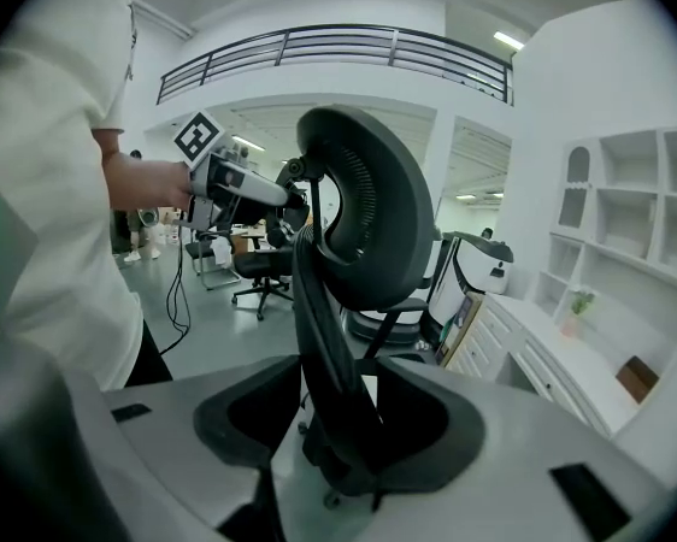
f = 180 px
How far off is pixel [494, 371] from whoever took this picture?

The distance from the camera to pixel [494, 371] is 72.2 cm.

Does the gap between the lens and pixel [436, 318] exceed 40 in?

Yep.

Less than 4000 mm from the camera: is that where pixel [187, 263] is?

Yep.

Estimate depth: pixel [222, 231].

From the viewpoint of this photo, pixel [222, 231] is 189.5 cm away.

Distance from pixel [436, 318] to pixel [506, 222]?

The direct distance between pixel [506, 222] and pixel [436, 318] works out to 129.0 cm.

